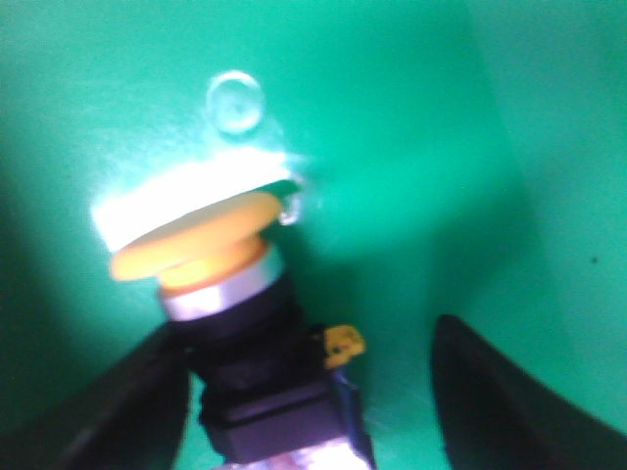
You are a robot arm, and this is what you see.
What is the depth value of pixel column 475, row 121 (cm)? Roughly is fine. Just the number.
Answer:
12
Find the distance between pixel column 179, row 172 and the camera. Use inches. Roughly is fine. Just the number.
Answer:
5
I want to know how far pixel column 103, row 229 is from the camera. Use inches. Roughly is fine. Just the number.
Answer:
5
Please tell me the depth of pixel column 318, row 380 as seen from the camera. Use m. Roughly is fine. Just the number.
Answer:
0.10
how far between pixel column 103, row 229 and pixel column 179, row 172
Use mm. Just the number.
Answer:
25
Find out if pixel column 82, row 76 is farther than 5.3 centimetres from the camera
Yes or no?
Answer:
yes
